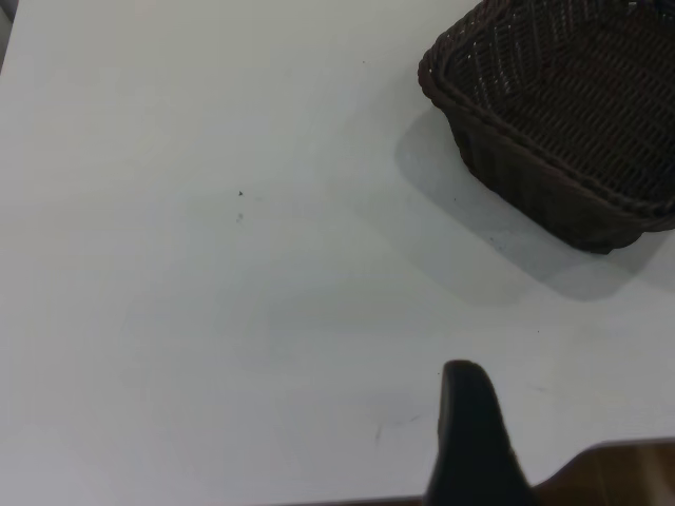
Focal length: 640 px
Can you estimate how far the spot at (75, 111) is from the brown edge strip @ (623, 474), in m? 0.500
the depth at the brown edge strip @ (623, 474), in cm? 39.7
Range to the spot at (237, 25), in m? 0.593
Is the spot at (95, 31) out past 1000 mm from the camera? No.
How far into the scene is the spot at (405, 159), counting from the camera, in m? 0.518
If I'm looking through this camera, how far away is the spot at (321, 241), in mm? 486
